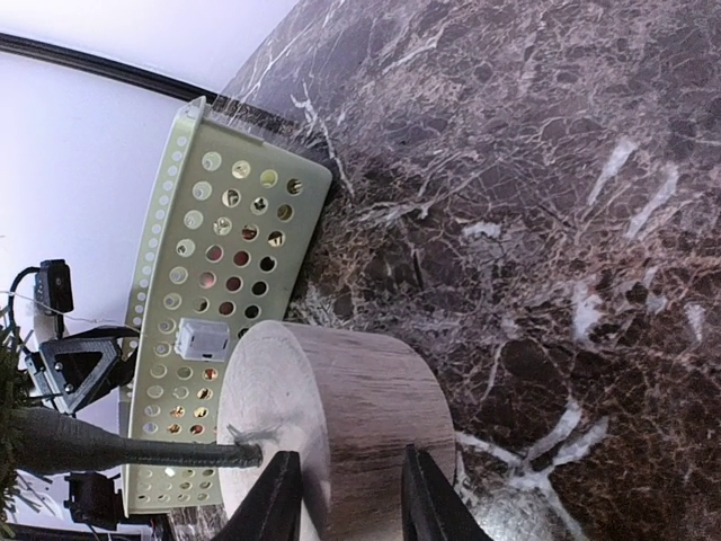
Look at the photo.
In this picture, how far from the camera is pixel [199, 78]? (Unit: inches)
26.4 in
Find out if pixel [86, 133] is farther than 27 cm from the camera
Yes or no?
yes
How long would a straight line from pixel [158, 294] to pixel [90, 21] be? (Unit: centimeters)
63.6 cm
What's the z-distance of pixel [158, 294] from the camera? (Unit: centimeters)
17.8 cm
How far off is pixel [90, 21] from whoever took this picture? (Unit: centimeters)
46.7 cm
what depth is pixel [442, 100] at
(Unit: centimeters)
15.3 cm
